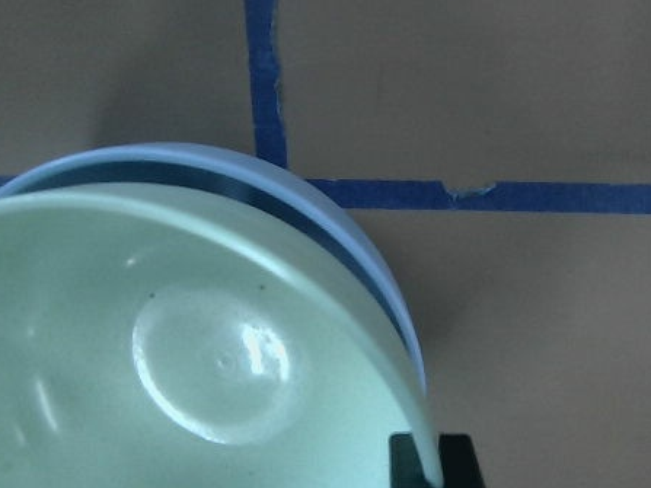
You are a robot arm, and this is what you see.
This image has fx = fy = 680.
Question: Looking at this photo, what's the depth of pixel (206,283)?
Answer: 19.5 cm

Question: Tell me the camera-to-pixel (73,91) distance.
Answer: 21.8 cm

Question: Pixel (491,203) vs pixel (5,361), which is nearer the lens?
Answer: Pixel (5,361)

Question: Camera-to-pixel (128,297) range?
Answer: 19.8 cm

